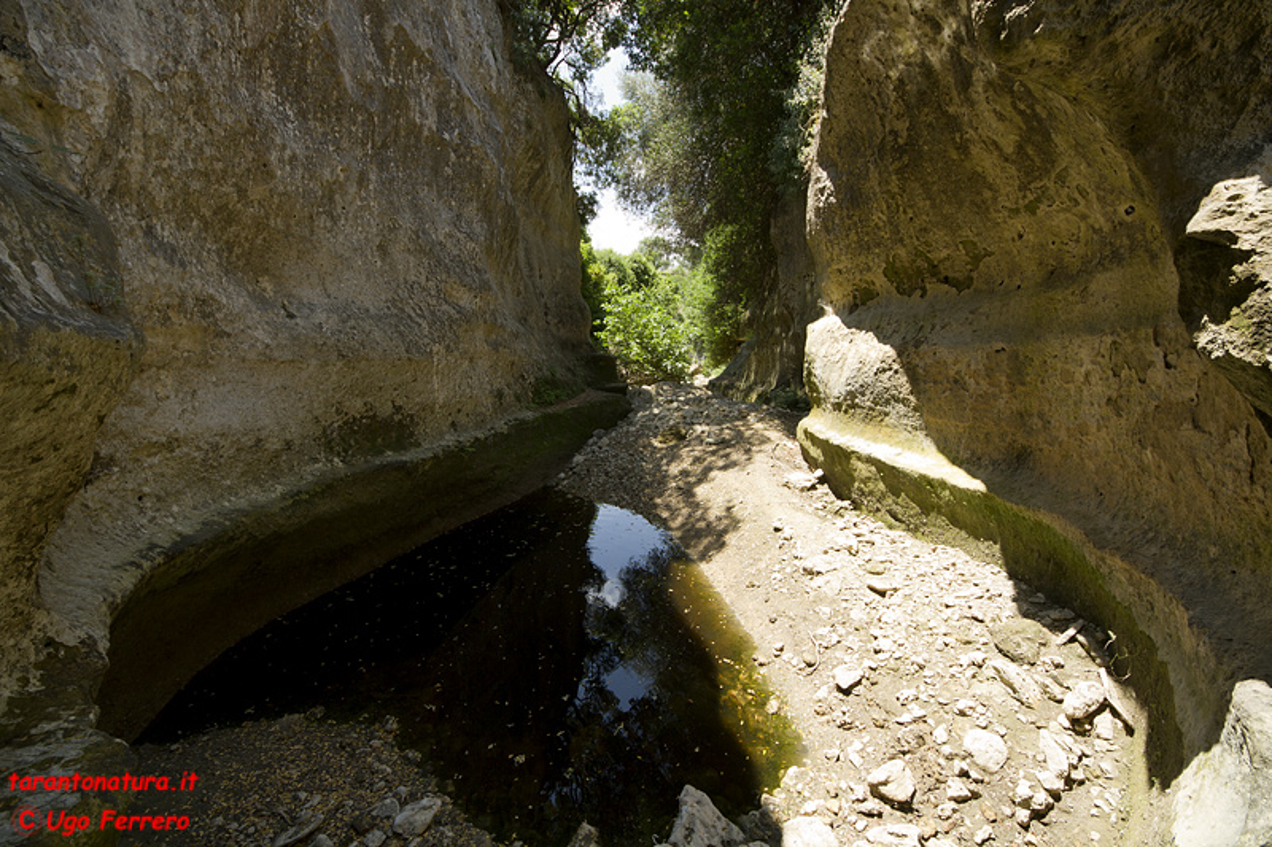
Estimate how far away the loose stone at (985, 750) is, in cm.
273.2
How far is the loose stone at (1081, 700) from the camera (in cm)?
276.6
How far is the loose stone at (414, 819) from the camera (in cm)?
275.6
